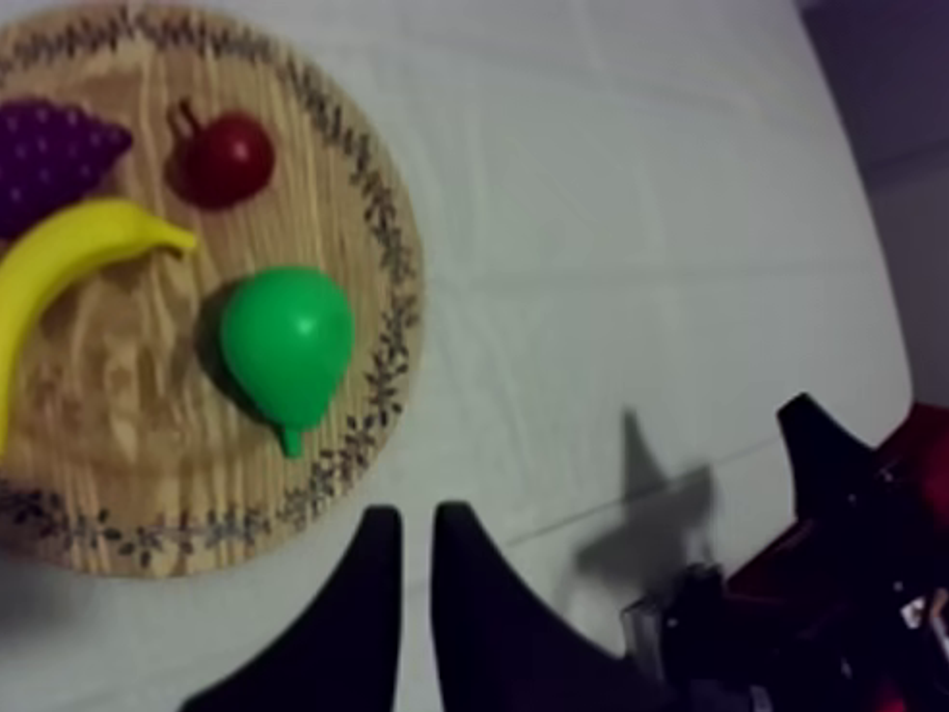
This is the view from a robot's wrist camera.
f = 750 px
right or left: where does the pear have to go to get to the wooden board near (145, 487)? Left
With the pear as reference, answer right or left: where is the banana in the image? Left
Toward which side of the image, left or right, must the small red fruit near (222, 170) move to be horizontally centred? Right
Would the pear be narrow enough for fingers opened to 10 cm? Yep
Tell me whether the wooden board near (145, 487) needs to go down or up in the image to reach the banana. Up
On screen, is the small red fruit near (222, 170) positioned down or up compared with the wooden board near (145, 487)? Up
Please state whether the small red fruit near (222, 170) is down or up from the pear in the image frame. Up
